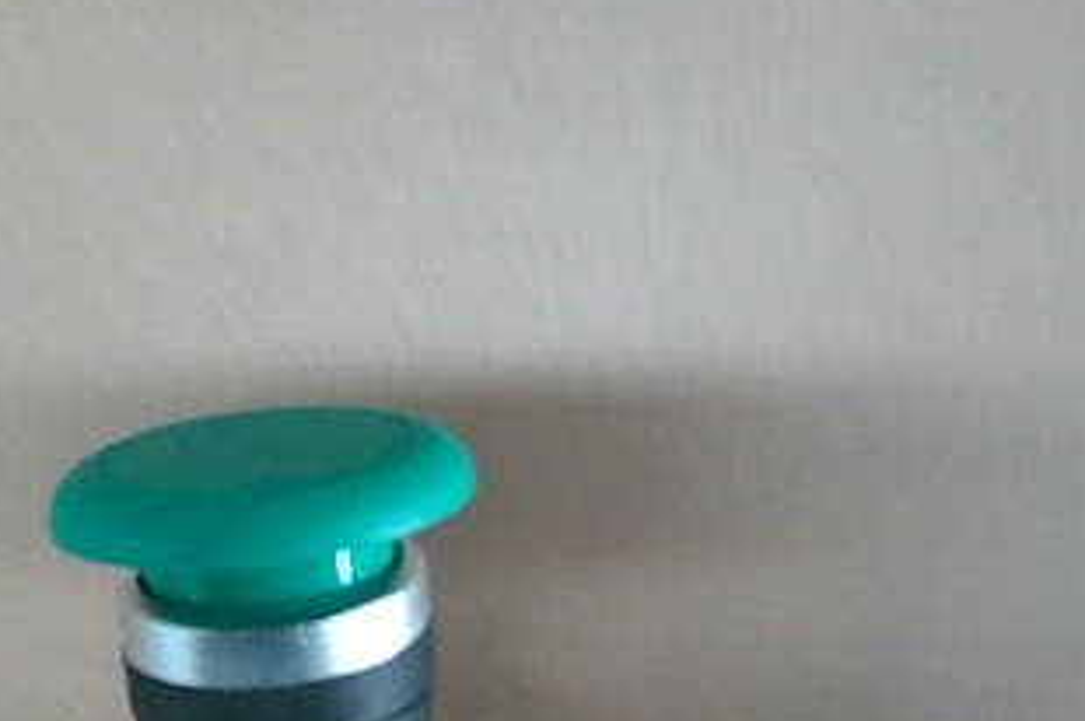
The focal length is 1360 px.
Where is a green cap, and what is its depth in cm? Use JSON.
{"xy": [267, 516], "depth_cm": 11.9}
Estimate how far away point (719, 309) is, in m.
0.212
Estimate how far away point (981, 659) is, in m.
0.215
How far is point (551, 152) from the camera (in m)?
0.210
